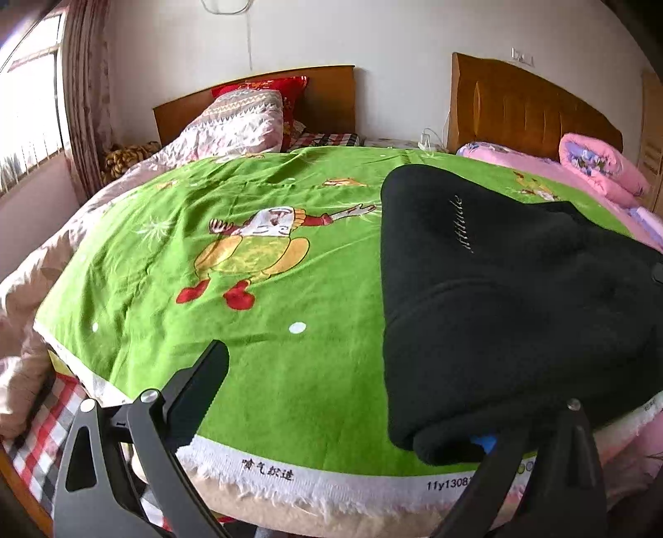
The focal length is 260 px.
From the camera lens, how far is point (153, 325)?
0.163 m

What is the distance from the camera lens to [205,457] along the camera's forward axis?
9.3 cm

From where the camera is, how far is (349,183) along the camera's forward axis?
0.330 meters

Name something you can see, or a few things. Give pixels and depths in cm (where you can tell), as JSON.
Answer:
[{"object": "black pants", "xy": [518, 298]}, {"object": "green bedspread", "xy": [290, 352], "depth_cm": 14.1}]

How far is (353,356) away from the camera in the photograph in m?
0.137

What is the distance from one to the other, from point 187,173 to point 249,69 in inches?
58.84

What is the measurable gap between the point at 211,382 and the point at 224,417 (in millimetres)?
41

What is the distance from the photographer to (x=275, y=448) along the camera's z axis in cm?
9.8

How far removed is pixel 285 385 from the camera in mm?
125

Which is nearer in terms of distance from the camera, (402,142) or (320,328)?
(320,328)

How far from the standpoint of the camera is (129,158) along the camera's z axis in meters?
1.279

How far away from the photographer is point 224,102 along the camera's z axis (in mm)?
1107

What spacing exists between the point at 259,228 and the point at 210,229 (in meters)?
0.055

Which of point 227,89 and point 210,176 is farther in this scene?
point 227,89

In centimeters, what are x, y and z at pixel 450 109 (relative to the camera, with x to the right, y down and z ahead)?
(77.1, -106.6, 126.8)

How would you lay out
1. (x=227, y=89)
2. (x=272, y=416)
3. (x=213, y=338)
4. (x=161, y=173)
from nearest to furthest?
1. (x=272, y=416)
2. (x=213, y=338)
3. (x=161, y=173)
4. (x=227, y=89)

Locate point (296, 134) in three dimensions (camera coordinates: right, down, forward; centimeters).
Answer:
(-19.9, -80.3, 129.7)

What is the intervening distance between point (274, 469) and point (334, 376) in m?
0.059
